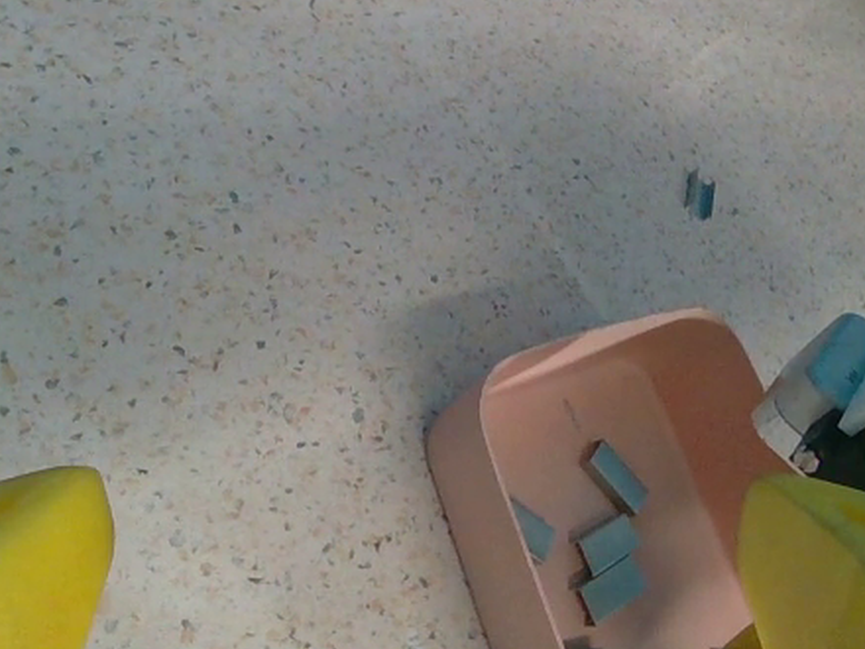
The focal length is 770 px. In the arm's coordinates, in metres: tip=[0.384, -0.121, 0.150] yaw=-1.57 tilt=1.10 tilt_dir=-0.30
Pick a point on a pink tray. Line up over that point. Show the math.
Pink tray: at (661, 386)
Where the gripper would land: (153, 606)
Error right in the picture ≈ 0.188 m
Error up in the picture ≈ 0.092 m
Picture right, in the arm's axes = (cos(yaw), sin(yaw)) = (cos(-1.57), sin(-1.57)) = (0.001, -1.000)
Picture up, in the arm's axes = (-sin(yaw), cos(yaw)) = (1.000, 0.001)
Move = error right * picture right + error up * picture up = 0.188 * (0.001, -1.000) + 0.092 * (1.000, 0.001) = (0.092, -0.188) m
Target = tip + move = (0.384, -0.121) + (0.092, -0.188) = (0.476, -0.309) m
Length of the move = sqrt(0.092^2 + (-0.188)^2) = 0.209 m
Lined up to begin with (within 0.02 m)? 0.209 >= 0.02, so no
